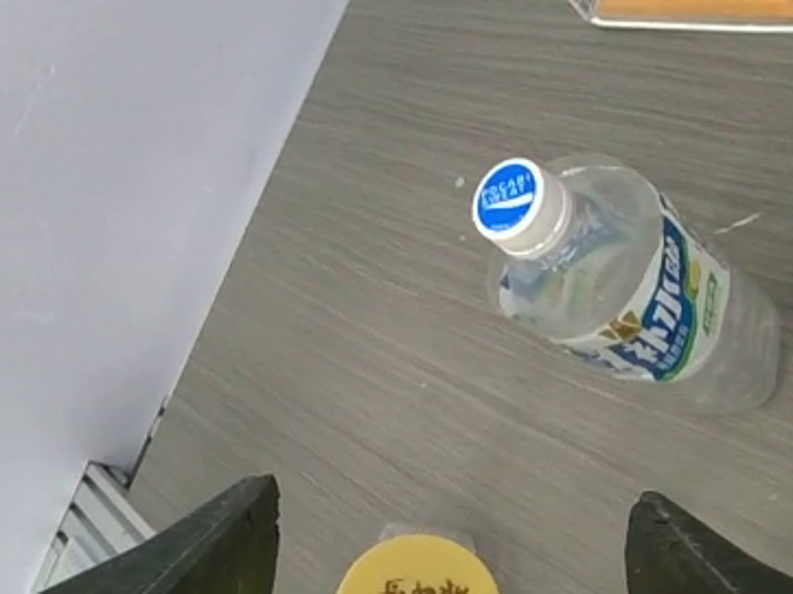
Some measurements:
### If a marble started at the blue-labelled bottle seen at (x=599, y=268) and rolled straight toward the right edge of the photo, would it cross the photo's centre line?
no

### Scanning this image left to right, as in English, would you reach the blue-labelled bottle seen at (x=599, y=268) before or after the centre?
after

